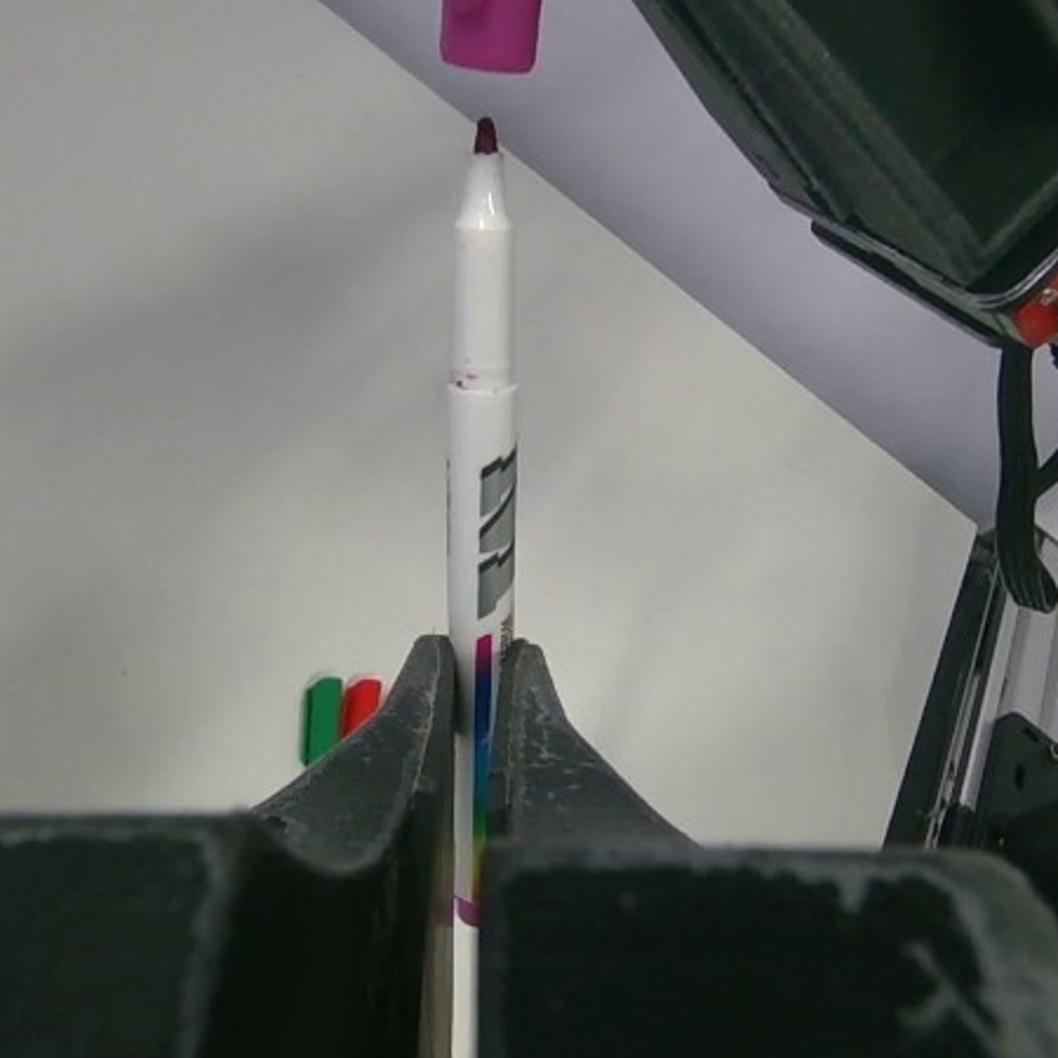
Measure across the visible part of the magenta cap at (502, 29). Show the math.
Real size ≈ 1.1 cm
Edges: (443, 29), (537, 29)
Size in pixels = 537 − 443 = 94 px
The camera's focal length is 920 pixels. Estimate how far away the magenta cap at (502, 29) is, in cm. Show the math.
Depth = focal length × real size ÷ size in pixels = 920 × 1.1 ÷ 94 = 10.8 cm
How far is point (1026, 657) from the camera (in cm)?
57.9
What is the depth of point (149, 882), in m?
0.039
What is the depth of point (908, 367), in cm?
65.1
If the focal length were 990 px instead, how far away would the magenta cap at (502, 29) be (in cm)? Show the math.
Depth = focal length × real size ÷ size in pixels = 990 × 1.1 ÷ 94 = 11.6 cm
